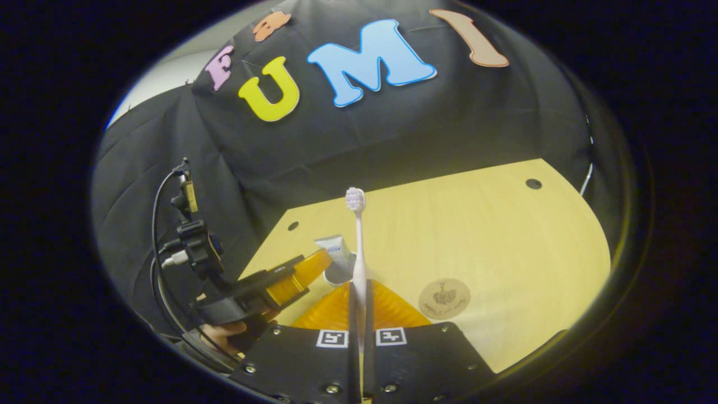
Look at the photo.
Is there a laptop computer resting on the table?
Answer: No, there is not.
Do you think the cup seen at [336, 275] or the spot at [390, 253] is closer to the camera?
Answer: The cup seen at [336, 275] is in front.
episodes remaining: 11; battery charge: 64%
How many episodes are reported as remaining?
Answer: There are 11 episodes remaining.
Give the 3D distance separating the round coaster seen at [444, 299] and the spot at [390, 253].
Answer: About 182mm apart.
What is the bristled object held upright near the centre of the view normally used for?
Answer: It is normally used for cleaning teeth.
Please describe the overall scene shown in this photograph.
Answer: A wide-angle view shows a gripper holding a toothbrush upright above a light wooden table, with a second gripper device at the left near a cup and a tube. A round, flat item lies on the table. Colourful letters are attached to the dark fabric behind it.
